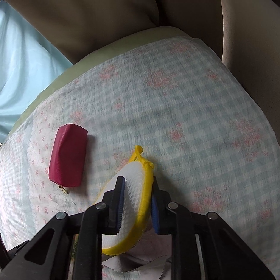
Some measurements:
**Would the spot at (37, 203) be more than 10 cm from the camera in this shot? (yes/no)**
yes

**What's the length of the vector from the spot at (165, 74) to the spot at (97, 90)?**
14.3 cm

**What's the range from the camera to the spot at (144, 140)?**
18.2 cm

**What's the as-the-crow-flies distance from the spot at (134, 55) to the spot at (125, 210)?**
28.9 cm

